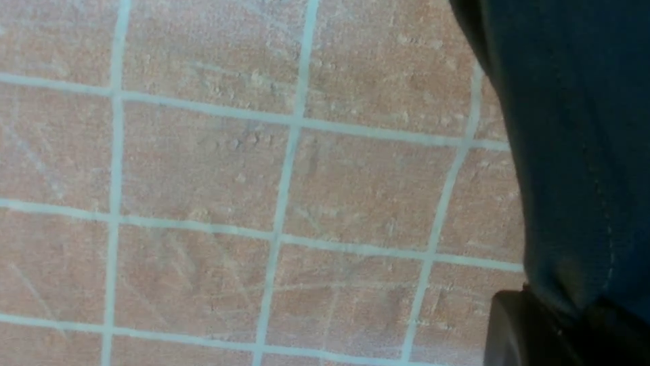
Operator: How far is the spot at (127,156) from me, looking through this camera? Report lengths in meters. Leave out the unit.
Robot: 0.176
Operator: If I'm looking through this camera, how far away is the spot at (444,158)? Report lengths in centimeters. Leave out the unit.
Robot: 18.2
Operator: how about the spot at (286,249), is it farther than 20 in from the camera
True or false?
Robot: False.
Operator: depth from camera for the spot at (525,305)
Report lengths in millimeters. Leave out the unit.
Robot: 108
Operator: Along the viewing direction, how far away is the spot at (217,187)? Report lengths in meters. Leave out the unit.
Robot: 0.182
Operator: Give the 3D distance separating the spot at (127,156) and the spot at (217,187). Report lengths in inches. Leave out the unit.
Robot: 1.1
